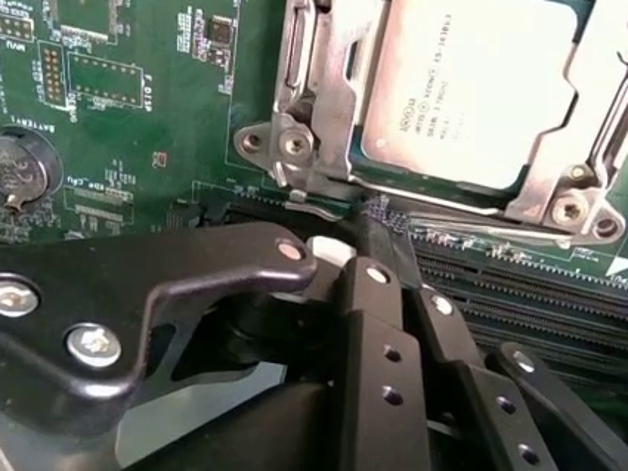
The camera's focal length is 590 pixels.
Depth reading at point [587, 272]? Answer: 15.6 cm
How do point [469, 248] and point [42, 337] compare, which is closer to the camera? Answer: point [42, 337]
What's the depth of point [306, 260] in this frame? Answer: 11.3 cm
how far away is point [42, 337] from point [226, 161] Answer: 9.7 cm
How far from the camera would you say point [429, 3] is? Answer: 12.3 cm
